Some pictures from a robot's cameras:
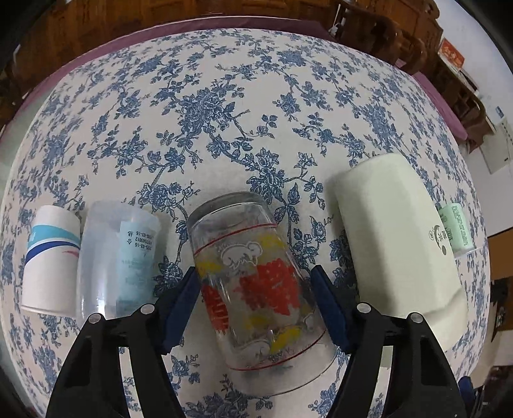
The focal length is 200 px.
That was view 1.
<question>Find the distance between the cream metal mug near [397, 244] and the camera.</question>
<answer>~9.1 cm</answer>
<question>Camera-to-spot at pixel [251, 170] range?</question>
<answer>~16.7 cm</answer>
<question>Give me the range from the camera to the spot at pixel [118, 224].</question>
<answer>~9.3 cm</answer>
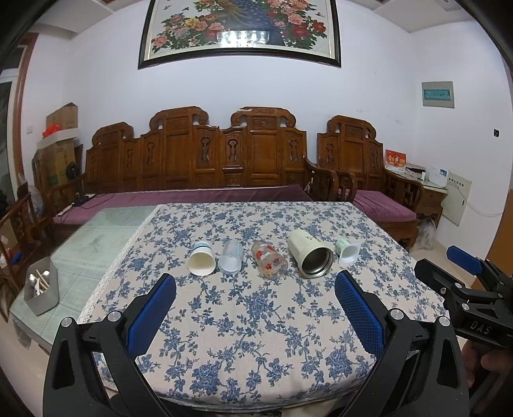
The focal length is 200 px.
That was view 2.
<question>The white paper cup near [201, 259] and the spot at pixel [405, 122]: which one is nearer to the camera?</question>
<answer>the white paper cup near [201, 259]</answer>
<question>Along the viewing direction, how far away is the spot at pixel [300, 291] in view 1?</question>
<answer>~9.1 cm</answer>
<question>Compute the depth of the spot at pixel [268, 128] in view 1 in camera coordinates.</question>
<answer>~18.3 cm</answer>
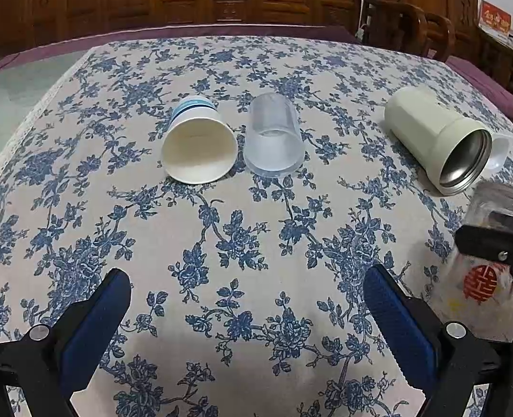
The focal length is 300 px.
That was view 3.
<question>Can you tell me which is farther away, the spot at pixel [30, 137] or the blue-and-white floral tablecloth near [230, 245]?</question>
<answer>the spot at pixel [30, 137]</answer>
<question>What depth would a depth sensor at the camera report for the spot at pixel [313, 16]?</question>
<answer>~110.9 cm</answer>
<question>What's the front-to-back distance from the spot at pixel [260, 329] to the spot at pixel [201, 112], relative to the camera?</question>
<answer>~6.2 cm</answer>
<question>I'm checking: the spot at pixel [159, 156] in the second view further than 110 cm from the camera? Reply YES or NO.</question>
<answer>YES</answer>
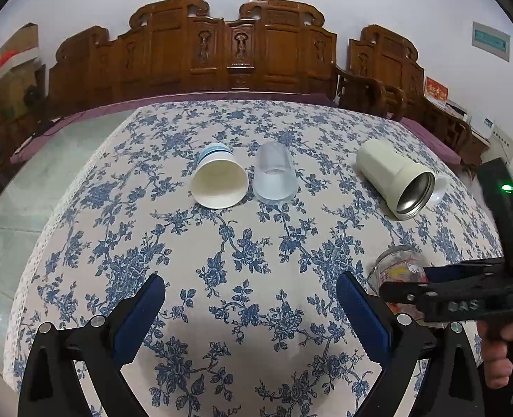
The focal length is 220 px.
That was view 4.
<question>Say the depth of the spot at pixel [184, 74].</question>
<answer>~107.9 cm</answer>
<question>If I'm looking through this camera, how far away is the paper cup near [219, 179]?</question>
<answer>~26.2 cm</answer>
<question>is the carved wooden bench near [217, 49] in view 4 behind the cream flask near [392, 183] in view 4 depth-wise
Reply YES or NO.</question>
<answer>YES</answer>
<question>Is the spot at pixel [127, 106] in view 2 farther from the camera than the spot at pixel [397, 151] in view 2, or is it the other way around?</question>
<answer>the spot at pixel [397, 151] in view 2</answer>
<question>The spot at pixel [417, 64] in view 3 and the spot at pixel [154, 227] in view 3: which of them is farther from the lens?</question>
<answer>the spot at pixel [417, 64] in view 3</answer>
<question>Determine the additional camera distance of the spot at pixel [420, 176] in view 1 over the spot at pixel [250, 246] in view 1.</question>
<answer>~10.0 cm</answer>
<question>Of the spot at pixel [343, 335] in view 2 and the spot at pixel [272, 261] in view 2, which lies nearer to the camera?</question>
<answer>the spot at pixel [343, 335] in view 2</answer>
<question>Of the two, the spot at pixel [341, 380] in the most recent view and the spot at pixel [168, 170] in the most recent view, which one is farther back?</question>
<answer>the spot at pixel [168, 170] in the most recent view</answer>
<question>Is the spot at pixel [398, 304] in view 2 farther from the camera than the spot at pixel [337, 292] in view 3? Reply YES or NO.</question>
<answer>YES</answer>
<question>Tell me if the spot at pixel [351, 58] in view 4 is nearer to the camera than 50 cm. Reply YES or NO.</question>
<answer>NO</answer>
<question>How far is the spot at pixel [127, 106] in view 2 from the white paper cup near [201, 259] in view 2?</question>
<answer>~173.3 cm</answer>
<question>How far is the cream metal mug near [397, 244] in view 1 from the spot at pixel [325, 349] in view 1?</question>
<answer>~6.9 cm</answer>
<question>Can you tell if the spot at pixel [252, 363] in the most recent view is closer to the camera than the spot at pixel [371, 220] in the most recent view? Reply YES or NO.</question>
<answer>YES</answer>
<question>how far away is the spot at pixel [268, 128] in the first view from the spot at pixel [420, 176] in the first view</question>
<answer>~21.6 cm</answer>
